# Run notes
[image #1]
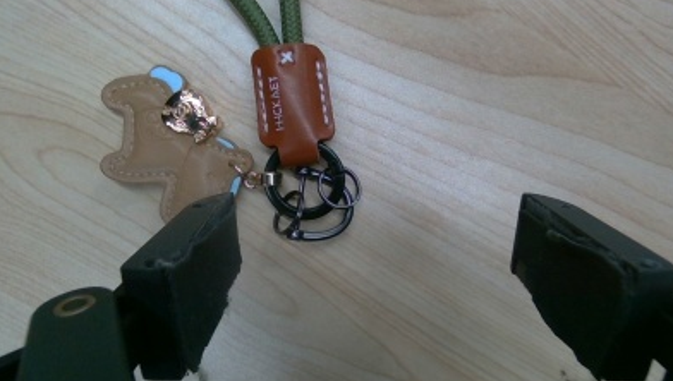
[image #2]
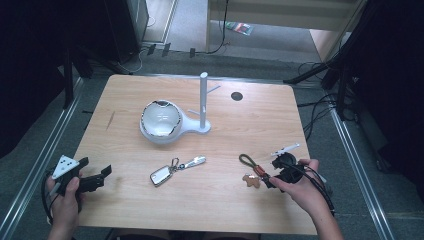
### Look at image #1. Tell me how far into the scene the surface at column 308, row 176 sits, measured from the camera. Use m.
Roughly 0.129 metres.

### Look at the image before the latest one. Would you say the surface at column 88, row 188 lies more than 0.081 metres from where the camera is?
Yes.

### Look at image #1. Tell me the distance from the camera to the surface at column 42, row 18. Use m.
0.132 metres, roughly.

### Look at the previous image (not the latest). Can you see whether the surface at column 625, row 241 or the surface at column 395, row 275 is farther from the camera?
The more distant is the surface at column 395, row 275.

